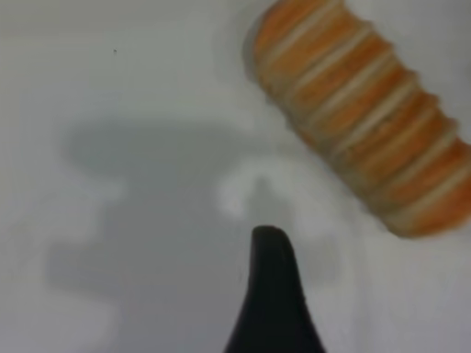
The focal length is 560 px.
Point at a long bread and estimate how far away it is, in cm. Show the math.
Location: (361, 142)
Edges: (320, 155), (413, 73)
Apparent size = sqrt((413 - 320)**2 + (155 - 73)**2) = 124 px
Real size ~ 6.5 cm
Depth = focal length * real size / apparent size = 560 * 6.5 / 124 = 29.4 cm
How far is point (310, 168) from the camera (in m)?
0.32
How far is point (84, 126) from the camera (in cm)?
32.0
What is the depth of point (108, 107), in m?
0.32
